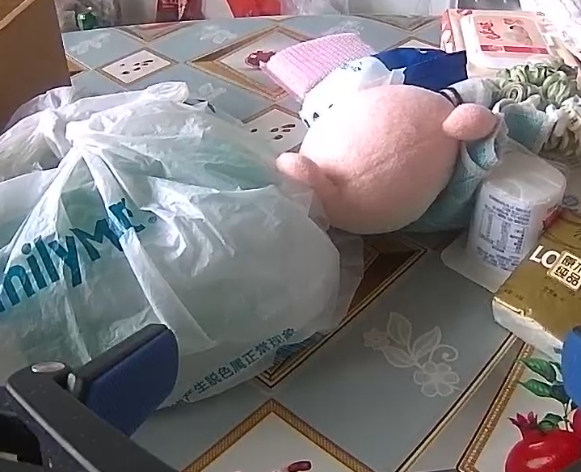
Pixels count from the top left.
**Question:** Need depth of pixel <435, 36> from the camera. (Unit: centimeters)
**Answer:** about 66.3 cm

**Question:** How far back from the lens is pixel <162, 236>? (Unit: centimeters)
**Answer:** about 28.9 cm

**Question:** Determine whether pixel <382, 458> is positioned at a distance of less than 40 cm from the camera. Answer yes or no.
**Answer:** yes

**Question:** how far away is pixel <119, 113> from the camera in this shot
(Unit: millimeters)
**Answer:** about 322 mm

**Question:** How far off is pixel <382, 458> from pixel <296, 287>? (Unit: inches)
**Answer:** about 3.7 in

